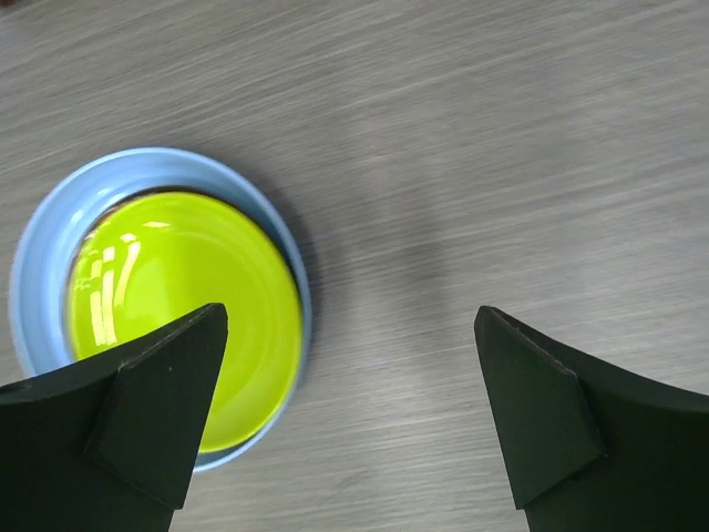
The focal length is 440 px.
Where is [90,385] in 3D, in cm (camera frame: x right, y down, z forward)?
(-4.9, 2.2, 7.9)

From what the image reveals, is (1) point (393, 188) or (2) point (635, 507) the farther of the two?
(1) point (393, 188)

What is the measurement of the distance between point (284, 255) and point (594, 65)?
0.652 ft

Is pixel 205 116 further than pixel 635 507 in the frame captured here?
Yes

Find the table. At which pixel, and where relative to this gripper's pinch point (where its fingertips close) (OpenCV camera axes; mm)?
(499, 166), offset (83, -73, 94)

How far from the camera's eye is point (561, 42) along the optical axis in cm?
23.4

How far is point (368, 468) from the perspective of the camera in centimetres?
26.8

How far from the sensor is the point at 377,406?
265 mm

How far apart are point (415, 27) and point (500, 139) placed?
81 mm

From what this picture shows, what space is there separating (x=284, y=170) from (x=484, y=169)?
11.9 cm

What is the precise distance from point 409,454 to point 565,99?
0.224m

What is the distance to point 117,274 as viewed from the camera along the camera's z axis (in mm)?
268

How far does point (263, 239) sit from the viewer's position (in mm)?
243

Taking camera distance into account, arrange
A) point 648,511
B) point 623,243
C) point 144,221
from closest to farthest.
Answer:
point 648,511, point 623,243, point 144,221

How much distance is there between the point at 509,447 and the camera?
119 millimetres

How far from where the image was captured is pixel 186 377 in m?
0.118

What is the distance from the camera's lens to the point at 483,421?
254mm

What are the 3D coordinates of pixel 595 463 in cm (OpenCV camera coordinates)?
(4.2, 3.5, 7.5)
